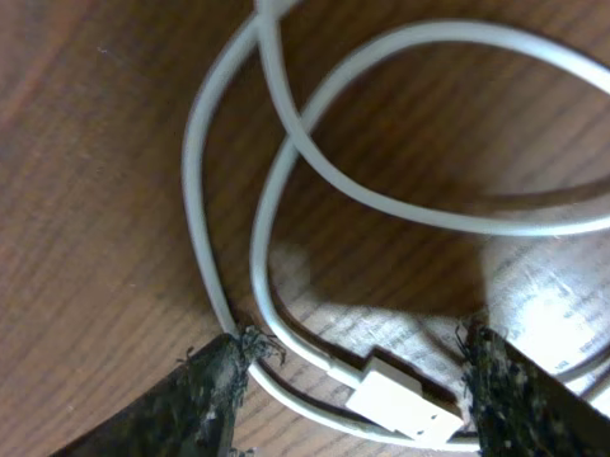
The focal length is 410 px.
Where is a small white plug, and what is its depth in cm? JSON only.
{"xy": [389, 400], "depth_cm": 10.1}
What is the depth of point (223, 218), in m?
0.091
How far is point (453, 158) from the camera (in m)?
0.081
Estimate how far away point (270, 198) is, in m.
0.088
